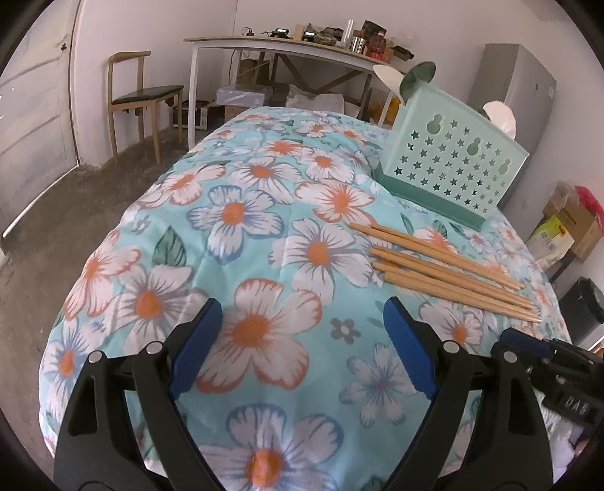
Q: Camera-to-spot at x=300, y=411 range?
A. 8.4 centimeters
B. 15.1 centimeters
C. 2.6 centimeters
D. 4.7 centimeters
A: A.
Q: Camera-to-wooden chair at x=140, y=94 range?
A. 43.6 centimeters
B. 86.2 centimeters
A: B.
Q: Camera-to-white workbench at x=287, y=45 range?
A. 21.5 centimeters
B. 78.5 centimeters
C. 11.2 centimeters
D. 41.1 centimeters
A: B.
